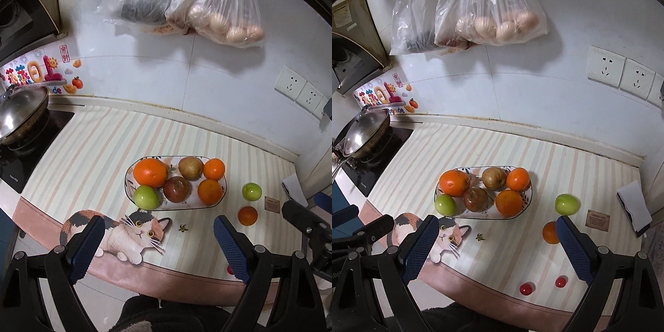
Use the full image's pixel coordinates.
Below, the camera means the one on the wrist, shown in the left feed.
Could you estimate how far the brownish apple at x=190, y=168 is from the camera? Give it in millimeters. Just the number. 389
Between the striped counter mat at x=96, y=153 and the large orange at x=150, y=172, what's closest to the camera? large orange
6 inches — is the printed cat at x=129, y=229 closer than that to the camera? no
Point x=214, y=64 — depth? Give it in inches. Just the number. 14.2
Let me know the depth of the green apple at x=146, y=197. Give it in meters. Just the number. 0.335
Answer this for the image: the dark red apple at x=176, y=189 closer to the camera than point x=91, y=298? yes
